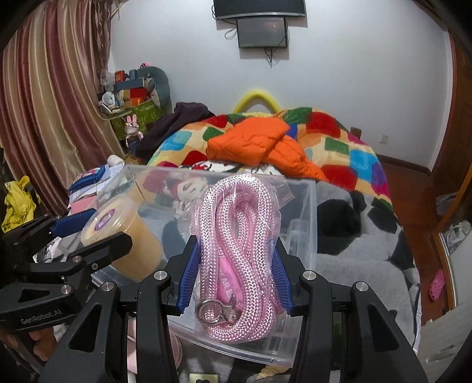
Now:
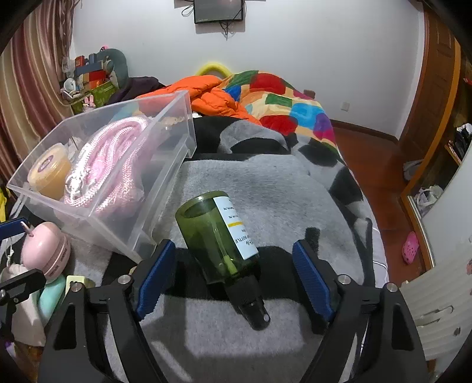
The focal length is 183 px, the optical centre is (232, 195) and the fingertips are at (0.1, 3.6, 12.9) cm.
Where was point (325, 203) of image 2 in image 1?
[403, 291]
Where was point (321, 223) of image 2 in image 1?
[398, 306]
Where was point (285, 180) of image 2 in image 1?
[383, 277]
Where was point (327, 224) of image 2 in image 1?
[402, 306]
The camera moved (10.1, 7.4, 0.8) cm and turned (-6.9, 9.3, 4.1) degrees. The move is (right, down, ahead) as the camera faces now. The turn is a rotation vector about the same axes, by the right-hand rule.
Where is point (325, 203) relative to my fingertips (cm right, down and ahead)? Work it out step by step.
Same point in image 1: (403, 291)
Lens distortion: too large to triangulate
Depth ≈ 15.0 cm
Right of the camera ≈ 8.5 cm
Down from the camera ≈ 0.7 cm
Offset = (right, down, depth) - fingertips = (8.5, 0.7, 15.0) - (0.1, 3.6, 12.9) = (8.4, -2.9, 2.1) cm
Would closing now pinch that exact spot? no
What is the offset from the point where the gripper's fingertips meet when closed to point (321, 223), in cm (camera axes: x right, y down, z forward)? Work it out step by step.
Same point in image 1: (398, 306)
Lens distortion: too large to triangulate
Depth ≈ 14.5 cm
Right of the camera ≈ 7.8 cm
Down from the camera ≈ 2.4 cm
Offset = (right, down, depth) - fingertips = (7.8, 2.4, 14.5) - (0.1, 3.6, 12.9) = (7.7, -1.2, 1.6) cm
Would closing now pinch that exact spot? no
